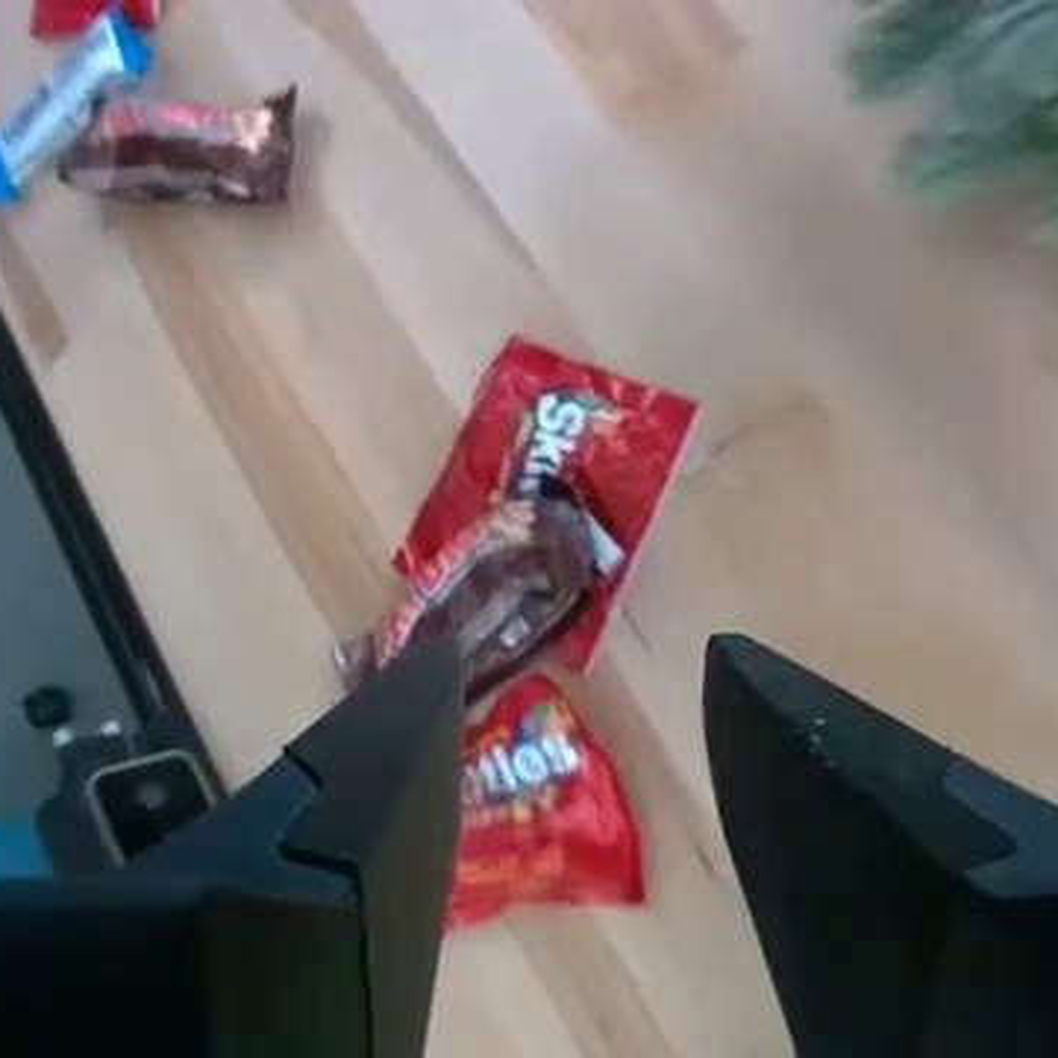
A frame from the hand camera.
Which sits in front relative to the camera, the red candy at column 553, row 839 or the dark brown candy at column 166, row 151?
A) the dark brown candy
B) the red candy
B)
Is the dark brown candy at column 166, row 151 small enough across to fit a 15 mm opening?
A) No
B) Yes
A)
